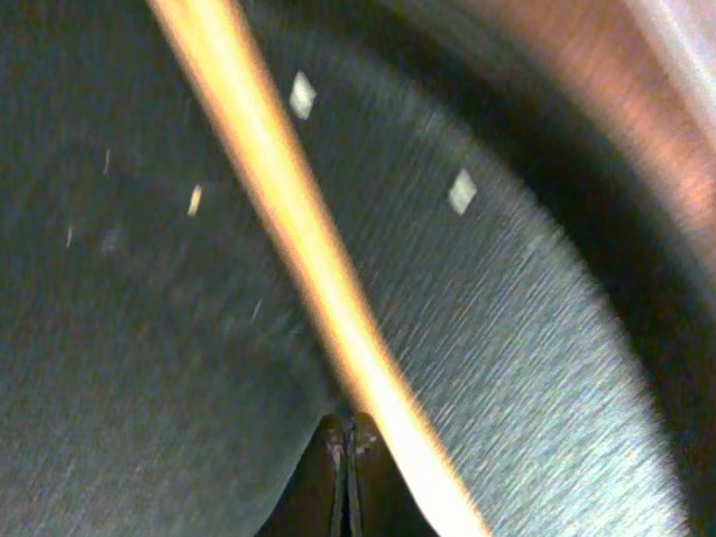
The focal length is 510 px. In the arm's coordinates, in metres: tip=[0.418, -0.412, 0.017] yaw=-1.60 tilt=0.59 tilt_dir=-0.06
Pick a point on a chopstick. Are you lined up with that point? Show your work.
Chopstick: at (192, 3)
Going straight down, the gripper lands at: (345, 425)
Gap right in the picture ≈ -0.036 m
Gap up in the picture ≈ 0.092 m
Picture right, in the arm's axes = (cos(yaw), sin(yaw)) = (cos(-1.60), sin(-1.60)) = (-0.029, -1.000)
Picture up, in the arm's axes = (-sin(yaw), cos(yaw)) = (1.000, -0.029)
Move = gap right × picture right + gap up × picture up = -0.036 × (-0.029, -1.000) + 0.092 × (1.000, -0.029) = (0.093, 0.033) m
New position = tip + move = (0.418, -0.412) + (0.093, 0.033) = (0.511, -0.379) m
Distance to move = √(0.093² + 0.033²) = 0.099 m
Lined up (within 0.02 m)? 0.099 ≥ 0.02, so no
